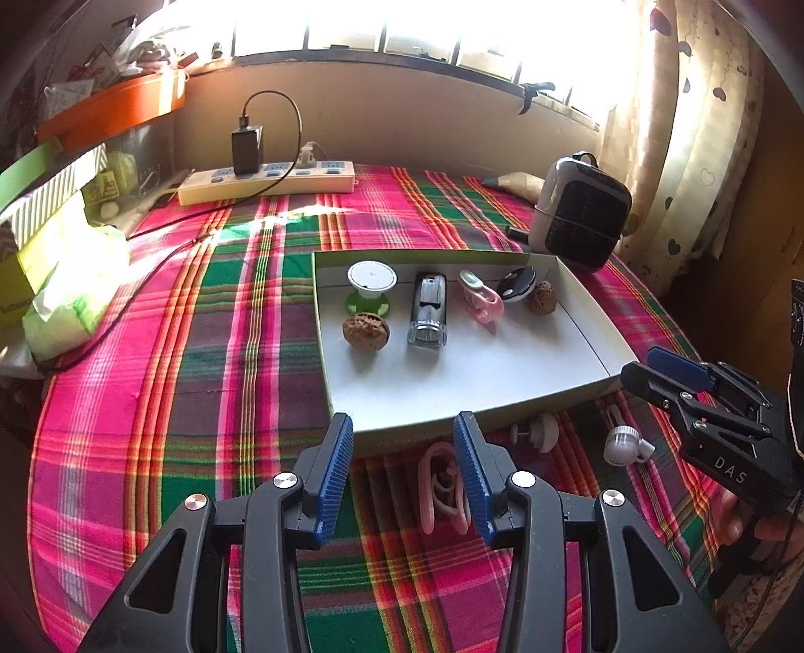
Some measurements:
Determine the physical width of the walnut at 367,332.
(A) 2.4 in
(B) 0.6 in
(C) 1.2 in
C
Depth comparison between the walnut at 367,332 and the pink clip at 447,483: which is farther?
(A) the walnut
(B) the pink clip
A
